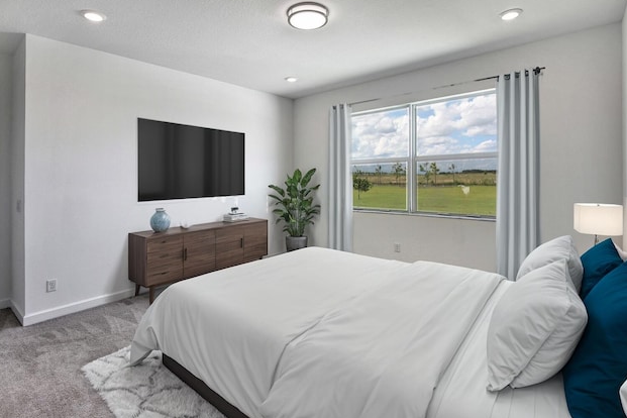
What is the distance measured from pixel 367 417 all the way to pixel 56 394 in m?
1.93

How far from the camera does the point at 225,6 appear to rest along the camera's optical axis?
2532mm

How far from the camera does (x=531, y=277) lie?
56.2 inches

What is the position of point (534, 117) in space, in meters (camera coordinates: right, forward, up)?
(2.14, 3.29, 0.88)

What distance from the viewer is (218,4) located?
8.21 feet

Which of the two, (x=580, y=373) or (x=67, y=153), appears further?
(x=67, y=153)

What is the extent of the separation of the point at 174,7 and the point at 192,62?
119 cm

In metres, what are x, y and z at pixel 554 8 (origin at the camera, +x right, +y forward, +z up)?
(1.86, 2.62, 1.55)

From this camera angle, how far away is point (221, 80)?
172 inches

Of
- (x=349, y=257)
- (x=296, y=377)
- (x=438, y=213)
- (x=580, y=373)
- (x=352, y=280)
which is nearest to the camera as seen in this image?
(x=580, y=373)

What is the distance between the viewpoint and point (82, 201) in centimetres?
332

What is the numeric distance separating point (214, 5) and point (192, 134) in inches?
74.3

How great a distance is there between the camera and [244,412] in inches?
60.3

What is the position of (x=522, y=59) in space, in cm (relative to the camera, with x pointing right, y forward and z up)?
(206, 334, 148)

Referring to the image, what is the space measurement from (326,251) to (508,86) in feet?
8.16

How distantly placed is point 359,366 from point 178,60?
142 inches

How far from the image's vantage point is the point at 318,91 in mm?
5001

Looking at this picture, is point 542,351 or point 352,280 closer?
point 542,351

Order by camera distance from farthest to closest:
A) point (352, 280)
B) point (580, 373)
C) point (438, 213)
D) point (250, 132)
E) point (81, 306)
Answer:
point (250, 132) > point (438, 213) > point (81, 306) > point (352, 280) > point (580, 373)

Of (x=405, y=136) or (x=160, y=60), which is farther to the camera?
(x=405, y=136)

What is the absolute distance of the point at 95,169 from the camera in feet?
11.2

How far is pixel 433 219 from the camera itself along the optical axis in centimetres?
407

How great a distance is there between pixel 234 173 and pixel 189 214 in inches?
33.9
